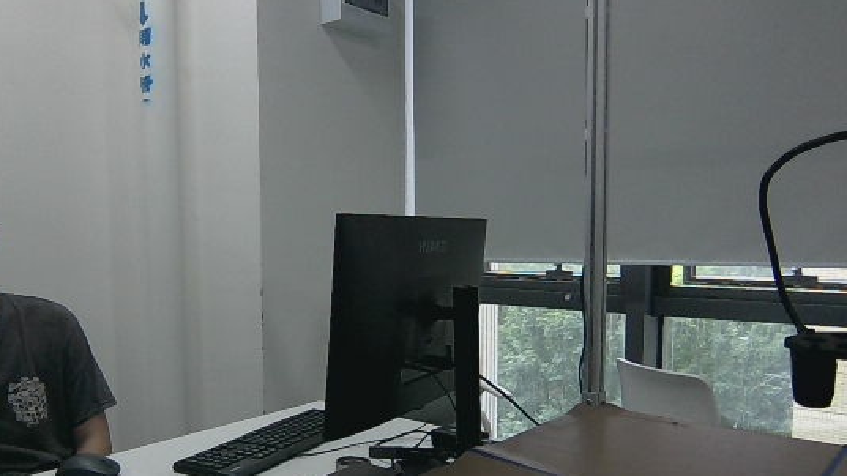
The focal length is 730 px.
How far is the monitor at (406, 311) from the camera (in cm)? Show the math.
Real size ~ 31.4 cm
Edge pixels: (403, 414), (410, 216)
Size in the image = sqrt((410 - 403)**2 + (414 - 216)**2) = 198 px
Depth = focal length * real size / size in the image = 730 * 31.4 / 198 = 115.8 cm
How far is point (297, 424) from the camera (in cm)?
151.6
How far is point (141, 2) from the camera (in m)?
2.480
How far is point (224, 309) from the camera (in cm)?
247.2
